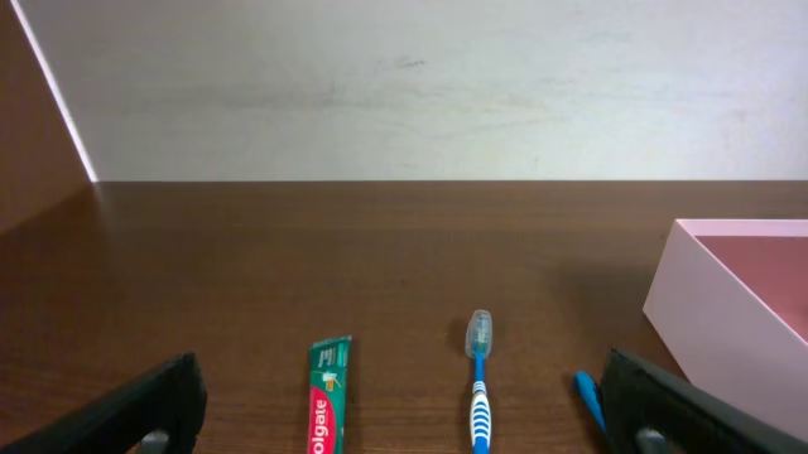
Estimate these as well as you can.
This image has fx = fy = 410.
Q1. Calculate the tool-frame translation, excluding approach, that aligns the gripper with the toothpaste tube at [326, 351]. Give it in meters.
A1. In the end effector's frame, pointing the fingers straight at the toothpaste tube at [326, 351] calls for a shift of 0.060 m to the left and 0.152 m down.

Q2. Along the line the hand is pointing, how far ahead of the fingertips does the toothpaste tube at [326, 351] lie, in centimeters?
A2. The axial distance from the jaws to the toothpaste tube at [326, 351] is 17.0 cm.

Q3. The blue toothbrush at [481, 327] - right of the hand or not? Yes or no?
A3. yes

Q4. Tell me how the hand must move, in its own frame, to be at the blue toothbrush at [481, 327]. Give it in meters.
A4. The TCP reaches the blue toothbrush at [481, 327] after a tool-frame translation of 0.061 m to the right, 0.139 m down and 0.184 m forward.

